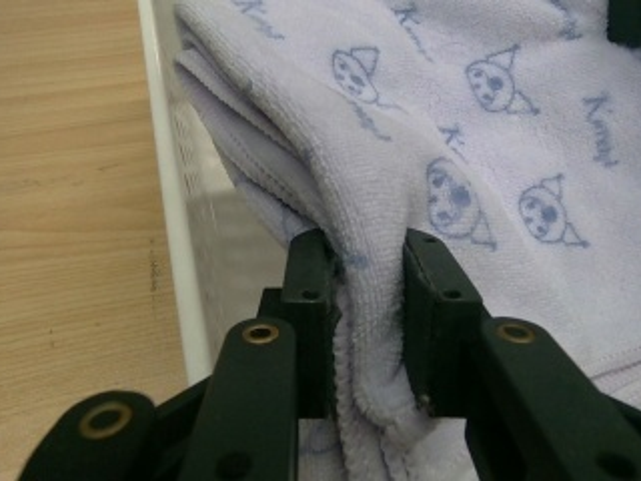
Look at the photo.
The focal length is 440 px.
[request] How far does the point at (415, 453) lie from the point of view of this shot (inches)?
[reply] 3.7
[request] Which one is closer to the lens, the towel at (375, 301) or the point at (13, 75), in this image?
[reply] towel at (375, 301)
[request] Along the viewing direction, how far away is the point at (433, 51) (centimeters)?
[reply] 16.0
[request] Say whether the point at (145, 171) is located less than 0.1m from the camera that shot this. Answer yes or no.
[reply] No.
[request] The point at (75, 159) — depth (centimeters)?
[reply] 23.6
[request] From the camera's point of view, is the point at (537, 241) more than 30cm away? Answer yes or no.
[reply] No.
